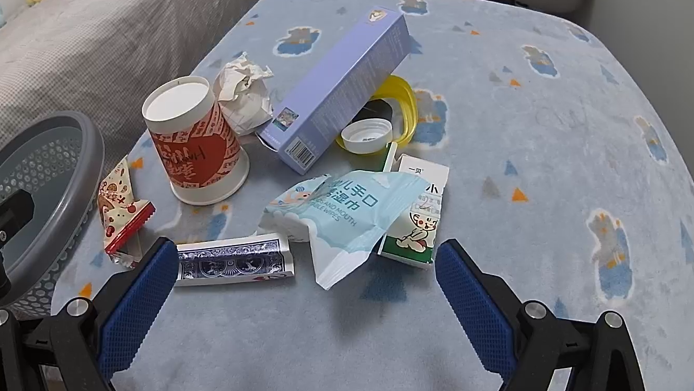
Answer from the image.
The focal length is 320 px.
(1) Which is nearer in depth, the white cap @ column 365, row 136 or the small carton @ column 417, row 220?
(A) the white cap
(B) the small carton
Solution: B
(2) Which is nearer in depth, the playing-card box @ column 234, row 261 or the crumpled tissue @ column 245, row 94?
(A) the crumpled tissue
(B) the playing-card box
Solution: B
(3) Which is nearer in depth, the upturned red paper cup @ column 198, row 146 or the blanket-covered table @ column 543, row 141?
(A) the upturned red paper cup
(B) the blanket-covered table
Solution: A
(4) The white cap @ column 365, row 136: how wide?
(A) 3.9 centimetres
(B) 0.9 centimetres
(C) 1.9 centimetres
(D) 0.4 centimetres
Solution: A
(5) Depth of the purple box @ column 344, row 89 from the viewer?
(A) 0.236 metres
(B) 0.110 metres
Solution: A
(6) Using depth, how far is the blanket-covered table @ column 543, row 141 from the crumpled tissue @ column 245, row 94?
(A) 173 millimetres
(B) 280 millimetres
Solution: B
